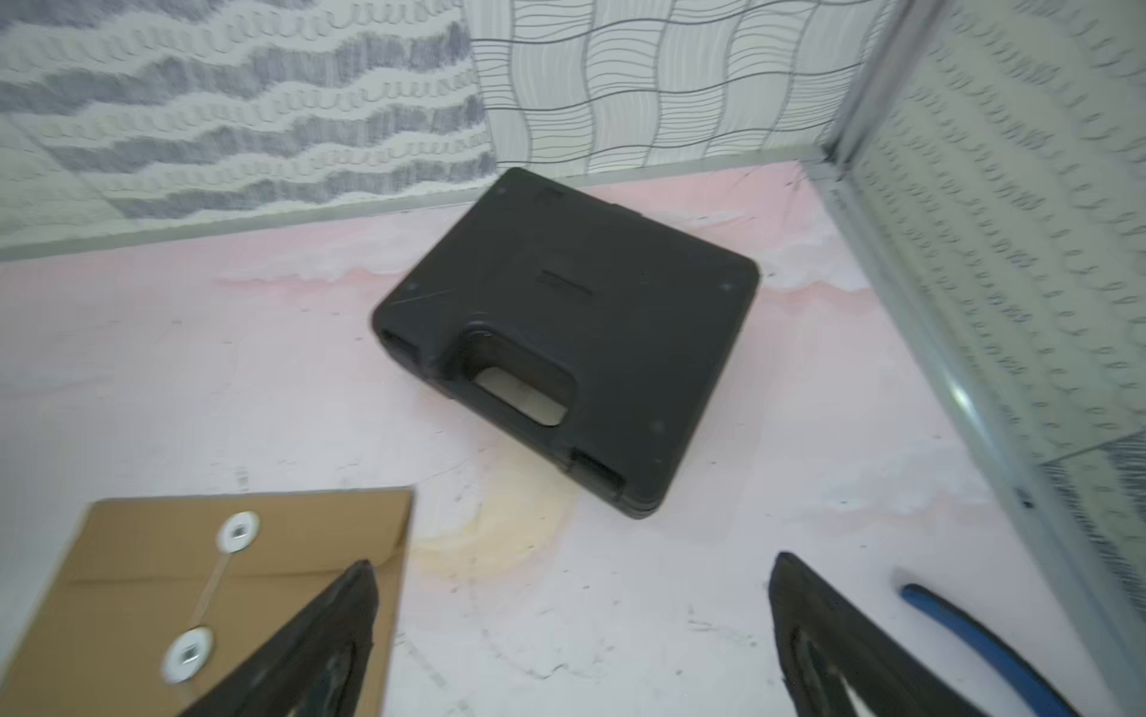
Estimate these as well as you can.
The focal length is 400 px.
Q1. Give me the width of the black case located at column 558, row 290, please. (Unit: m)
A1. 0.224 meters.

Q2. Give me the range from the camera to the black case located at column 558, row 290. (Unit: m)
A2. 0.285 meters.

